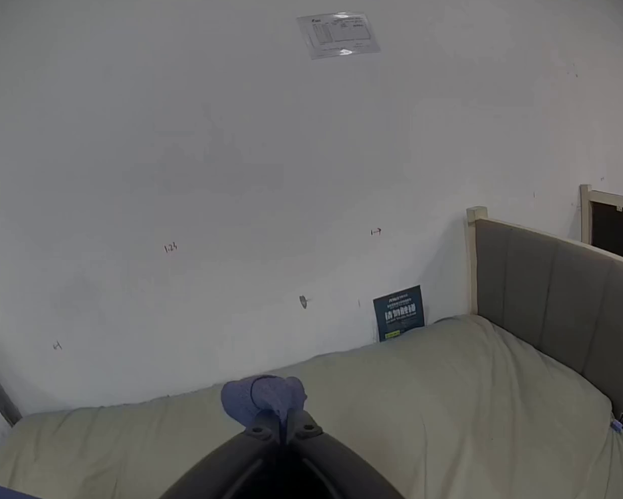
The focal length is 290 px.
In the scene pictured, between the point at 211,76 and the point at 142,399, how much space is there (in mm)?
1164

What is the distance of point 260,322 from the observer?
889mm

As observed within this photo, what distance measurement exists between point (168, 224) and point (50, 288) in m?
0.557

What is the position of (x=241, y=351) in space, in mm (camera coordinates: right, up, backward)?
(-232, -338, -896)

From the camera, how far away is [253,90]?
761 millimetres

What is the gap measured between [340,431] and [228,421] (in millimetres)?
319

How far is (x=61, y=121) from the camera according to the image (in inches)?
25.78

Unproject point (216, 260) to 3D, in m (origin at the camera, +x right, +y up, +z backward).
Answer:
(-0.287, -0.029, -0.832)

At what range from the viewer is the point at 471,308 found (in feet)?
3.082

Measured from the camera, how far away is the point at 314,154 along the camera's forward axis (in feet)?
2.703

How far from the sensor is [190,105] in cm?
73.7

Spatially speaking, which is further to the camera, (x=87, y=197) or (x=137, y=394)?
(x=137, y=394)

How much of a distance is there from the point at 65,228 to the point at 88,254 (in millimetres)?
133

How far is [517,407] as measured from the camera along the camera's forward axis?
450 mm

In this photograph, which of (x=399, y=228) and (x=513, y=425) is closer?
(x=513, y=425)

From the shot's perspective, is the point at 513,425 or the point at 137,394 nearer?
the point at 513,425

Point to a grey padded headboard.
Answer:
(616,324)

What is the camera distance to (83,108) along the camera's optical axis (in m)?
0.666
